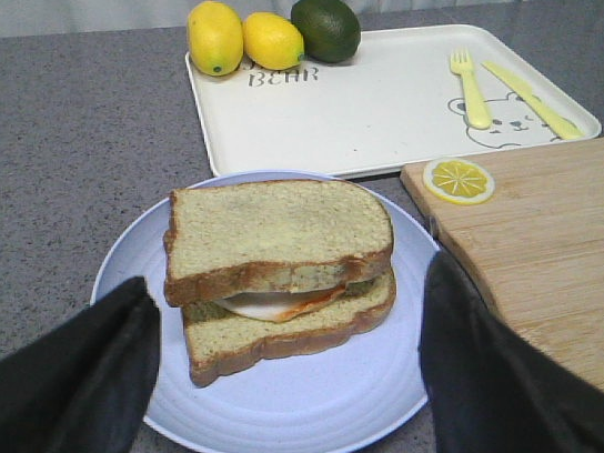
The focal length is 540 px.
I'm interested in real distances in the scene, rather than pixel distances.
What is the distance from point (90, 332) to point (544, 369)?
68 millimetres

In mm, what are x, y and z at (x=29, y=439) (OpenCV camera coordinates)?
(-34, 26, 70)

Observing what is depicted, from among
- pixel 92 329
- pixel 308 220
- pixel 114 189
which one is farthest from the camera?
pixel 114 189

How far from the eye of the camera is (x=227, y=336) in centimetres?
32.0

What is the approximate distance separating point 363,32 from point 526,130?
0.243m

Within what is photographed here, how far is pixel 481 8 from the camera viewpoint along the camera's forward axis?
0.765m

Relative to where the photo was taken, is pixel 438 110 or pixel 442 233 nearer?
pixel 442 233

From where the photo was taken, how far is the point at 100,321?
0.296ft

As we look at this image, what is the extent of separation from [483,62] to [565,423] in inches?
24.64

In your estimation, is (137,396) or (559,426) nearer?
(559,426)

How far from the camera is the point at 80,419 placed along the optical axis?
0.080 m

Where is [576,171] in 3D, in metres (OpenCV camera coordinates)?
(0.232, -0.047, 0.461)

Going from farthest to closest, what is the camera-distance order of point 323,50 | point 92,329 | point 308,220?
point 323,50
point 308,220
point 92,329

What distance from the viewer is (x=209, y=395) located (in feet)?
1.036

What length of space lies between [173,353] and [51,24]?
19.83 inches

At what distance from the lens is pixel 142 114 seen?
53.2 cm

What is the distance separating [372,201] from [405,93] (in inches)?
9.78

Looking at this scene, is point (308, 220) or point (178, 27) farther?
point (178, 27)

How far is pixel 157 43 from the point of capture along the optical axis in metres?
0.648

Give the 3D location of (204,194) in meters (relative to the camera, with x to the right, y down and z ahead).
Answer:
(-0.065, -0.021, 0.363)

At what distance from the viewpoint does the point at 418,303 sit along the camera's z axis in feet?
1.185

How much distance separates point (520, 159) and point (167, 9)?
461 millimetres

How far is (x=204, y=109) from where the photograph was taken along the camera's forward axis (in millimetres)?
539
